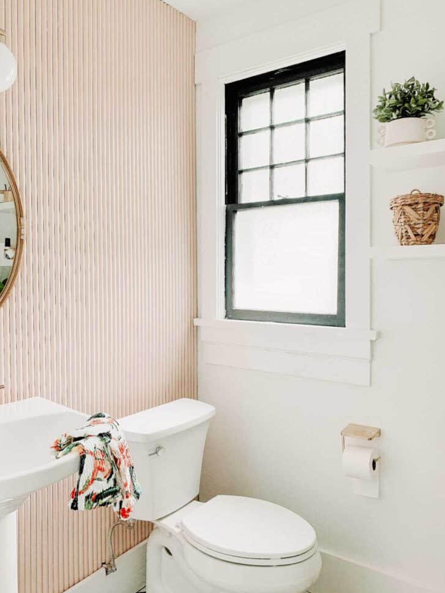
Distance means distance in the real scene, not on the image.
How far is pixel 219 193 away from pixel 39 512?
151 cm

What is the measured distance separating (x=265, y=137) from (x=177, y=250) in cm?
66

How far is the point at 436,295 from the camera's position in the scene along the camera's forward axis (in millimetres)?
1751

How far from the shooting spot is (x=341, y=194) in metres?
2.01

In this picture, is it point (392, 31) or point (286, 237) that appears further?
point (286, 237)

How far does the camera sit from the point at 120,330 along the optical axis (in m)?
2.02

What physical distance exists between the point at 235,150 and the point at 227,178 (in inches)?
5.3

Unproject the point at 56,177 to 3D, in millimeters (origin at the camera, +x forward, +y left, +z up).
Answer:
(1757, 599, 430)

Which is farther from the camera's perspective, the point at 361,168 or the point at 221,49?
the point at 221,49

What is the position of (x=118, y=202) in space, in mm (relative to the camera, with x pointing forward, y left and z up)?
(1999, 424, 386)

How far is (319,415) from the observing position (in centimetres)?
202

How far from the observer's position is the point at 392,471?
6.07ft

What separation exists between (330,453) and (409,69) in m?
1.51

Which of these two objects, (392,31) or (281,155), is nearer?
(392,31)

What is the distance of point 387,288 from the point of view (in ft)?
6.09

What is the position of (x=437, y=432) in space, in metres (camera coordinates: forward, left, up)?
(1.76, -0.78, -0.49)

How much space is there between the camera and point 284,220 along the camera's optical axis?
86.2 inches

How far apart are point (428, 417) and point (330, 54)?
150 centimetres

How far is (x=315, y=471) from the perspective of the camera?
2.04 metres

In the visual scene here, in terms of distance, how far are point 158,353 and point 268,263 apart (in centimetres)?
65

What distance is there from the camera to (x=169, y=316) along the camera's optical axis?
2.25 meters
